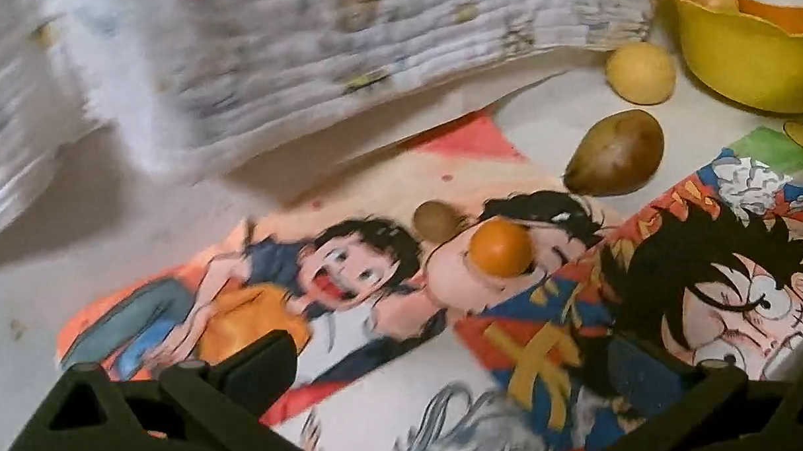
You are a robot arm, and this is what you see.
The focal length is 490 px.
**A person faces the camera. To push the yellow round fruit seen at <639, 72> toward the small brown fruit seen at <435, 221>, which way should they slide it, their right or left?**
Right

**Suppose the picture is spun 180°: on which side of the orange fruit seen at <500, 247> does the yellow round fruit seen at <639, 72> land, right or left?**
Left

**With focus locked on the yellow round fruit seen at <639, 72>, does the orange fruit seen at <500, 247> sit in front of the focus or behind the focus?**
In front of the focus

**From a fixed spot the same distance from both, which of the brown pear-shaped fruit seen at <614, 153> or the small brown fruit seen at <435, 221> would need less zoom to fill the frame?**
The brown pear-shaped fruit

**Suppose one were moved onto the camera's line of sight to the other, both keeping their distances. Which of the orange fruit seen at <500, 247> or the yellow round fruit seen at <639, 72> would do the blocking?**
The orange fruit

